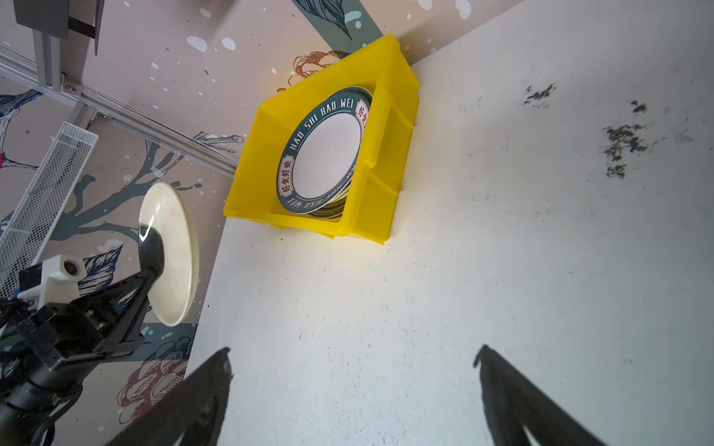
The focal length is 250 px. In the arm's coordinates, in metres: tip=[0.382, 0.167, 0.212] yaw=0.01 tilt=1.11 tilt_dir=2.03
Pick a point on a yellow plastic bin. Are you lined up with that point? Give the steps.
Yellow plastic bin: at (388, 135)
Spot straight below the gripper: (496, 356)
Error right in the picture ≈ -0.052 m
Error up in the picture ≈ 0.233 m
Picture right, in the arm's axes = (cos(yaw), sin(yaw)) = (cos(0.01), sin(0.01)) = (1.000, 0.010)
Picture up, in the arm's axes = (-sin(yaw), cos(yaw)) = (-0.010, 1.000)
Move = error right × picture right + error up × picture up = -0.052 × (1.000, 0.010) + 0.233 × (-0.010, 1.000) = (-0.054, 0.232) m
Goal = tip + move = (0.382, 0.167) + (-0.054, 0.232) = (0.328, 0.399) m
Distance to move = √((-0.054)² + 0.232²) = 0.238 m
Lined up (within 0.02 m)? 0.238 ≥ 0.02, so no
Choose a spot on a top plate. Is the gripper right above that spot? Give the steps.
Top plate: at (318, 160)
Spot straight below the gripper: (496, 356)
Error right in the picture ≈ -0.164 m
Error up in the picture ≈ 0.246 m
Picture right, in the arm's axes = (cos(yaw), sin(yaw)) = (cos(0.01), sin(0.01)) = (1.000, 0.010)
Picture up, in the arm's axes = (-sin(yaw), cos(yaw)) = (-0.010, 1.000)
Move = error right × picture right + error up × picture up = -0.164 × (1.000, 0.010) + 0.246 × (-0.010, 1.000) = (-0.166, 0.244) m
Goal = tip + move = (0.382, 0.167) + (-0.166, 0.244) = (0.216, 0.411) m
Distance to move = √((-0.166)² + 0.244²) = 0.295 m
Lined up (within 0.02 m)? 0.295 ≥ 0.02, so no
